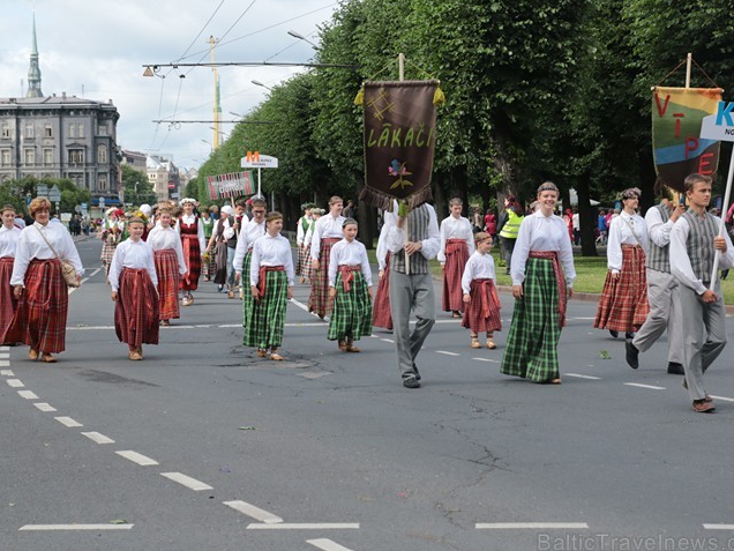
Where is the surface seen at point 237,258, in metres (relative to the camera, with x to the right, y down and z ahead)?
(-1.50, -0.20, 15.15)

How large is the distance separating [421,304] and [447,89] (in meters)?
24.7

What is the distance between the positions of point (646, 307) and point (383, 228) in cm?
427

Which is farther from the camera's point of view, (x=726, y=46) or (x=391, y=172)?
(x=726, y=46)

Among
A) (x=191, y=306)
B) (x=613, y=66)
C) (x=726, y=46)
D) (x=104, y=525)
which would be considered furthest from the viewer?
(x=613, y=66)

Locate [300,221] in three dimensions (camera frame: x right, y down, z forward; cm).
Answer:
(-130, -107, 2586)

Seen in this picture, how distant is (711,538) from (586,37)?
102 feet

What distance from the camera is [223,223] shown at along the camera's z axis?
1125 inches

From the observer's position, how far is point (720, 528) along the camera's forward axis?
6.29 metres

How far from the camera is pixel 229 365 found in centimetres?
1389

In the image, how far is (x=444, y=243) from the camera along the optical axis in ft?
62.6

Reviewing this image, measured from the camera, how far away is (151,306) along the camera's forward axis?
1478 cm

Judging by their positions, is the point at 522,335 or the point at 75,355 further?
the point at 75,355

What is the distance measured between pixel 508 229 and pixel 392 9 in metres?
18.1

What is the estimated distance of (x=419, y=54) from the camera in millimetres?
37242

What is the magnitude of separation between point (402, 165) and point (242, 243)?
12.1 ft

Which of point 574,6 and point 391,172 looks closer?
point 391,172

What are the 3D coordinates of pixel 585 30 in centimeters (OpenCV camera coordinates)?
(595, -666, 3577)

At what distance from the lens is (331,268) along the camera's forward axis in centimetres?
1560

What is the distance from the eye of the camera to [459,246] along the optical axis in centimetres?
1901

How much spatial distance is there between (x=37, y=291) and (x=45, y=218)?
0.79 meters

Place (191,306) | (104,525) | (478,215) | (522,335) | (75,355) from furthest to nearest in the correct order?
1. (478,215)
2. (191,306)
3. (75,355)
4. (522,335)
5. (104,525)

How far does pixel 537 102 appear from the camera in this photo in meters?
35.6
